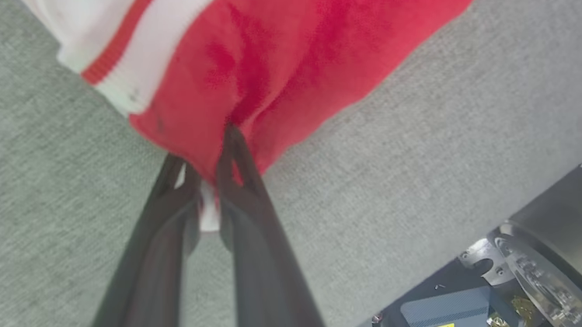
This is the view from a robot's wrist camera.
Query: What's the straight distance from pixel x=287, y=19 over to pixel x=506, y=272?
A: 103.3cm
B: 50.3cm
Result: B
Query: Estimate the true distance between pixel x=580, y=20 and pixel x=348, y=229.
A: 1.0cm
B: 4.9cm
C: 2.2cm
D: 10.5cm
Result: D
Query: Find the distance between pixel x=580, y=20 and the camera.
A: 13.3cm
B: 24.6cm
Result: A
